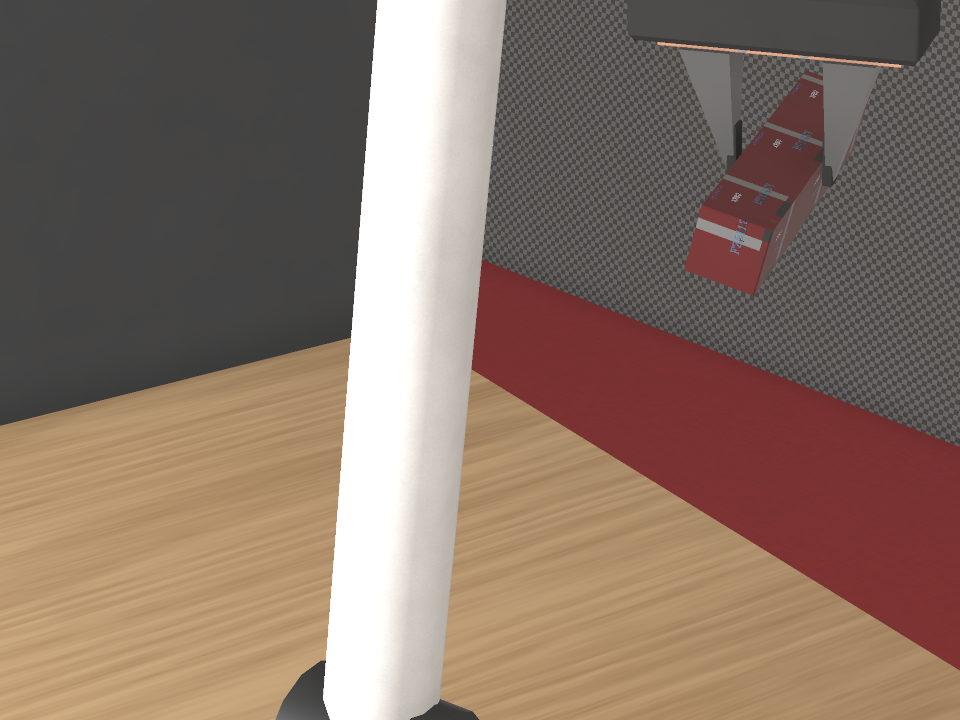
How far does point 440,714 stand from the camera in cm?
117.6

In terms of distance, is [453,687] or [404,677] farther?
[453,687]

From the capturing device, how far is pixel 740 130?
1.428 meters

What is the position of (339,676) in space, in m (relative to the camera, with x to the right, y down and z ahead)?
(-0.064, 0.143, 1.171)

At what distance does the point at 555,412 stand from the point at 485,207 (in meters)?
2.656

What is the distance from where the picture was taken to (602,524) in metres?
1.613

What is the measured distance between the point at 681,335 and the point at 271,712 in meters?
2.661

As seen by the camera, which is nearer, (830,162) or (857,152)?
(830,162)

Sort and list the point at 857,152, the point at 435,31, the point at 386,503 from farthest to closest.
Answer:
the point at 857,152 → the point at 386,503 → the point at 435,31

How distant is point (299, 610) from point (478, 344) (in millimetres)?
2470

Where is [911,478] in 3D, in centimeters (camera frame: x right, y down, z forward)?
(60.2, 16.5, 361.2)

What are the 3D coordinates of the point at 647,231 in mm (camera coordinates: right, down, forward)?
(259, -199, 4005)

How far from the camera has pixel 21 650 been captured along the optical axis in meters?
1.448

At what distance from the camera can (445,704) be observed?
119.0 centimetres

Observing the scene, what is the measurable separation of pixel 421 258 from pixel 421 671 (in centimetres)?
19.8

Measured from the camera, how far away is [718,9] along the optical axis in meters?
1.371

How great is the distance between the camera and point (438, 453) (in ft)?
3.703

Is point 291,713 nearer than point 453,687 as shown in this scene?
Yes

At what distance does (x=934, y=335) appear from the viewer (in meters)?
3.685

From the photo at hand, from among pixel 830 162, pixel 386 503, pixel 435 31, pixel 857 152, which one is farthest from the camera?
pixel 857 152

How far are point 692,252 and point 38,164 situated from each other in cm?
49.5

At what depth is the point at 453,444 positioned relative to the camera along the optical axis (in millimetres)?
1134

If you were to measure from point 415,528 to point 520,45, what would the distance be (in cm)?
299.8
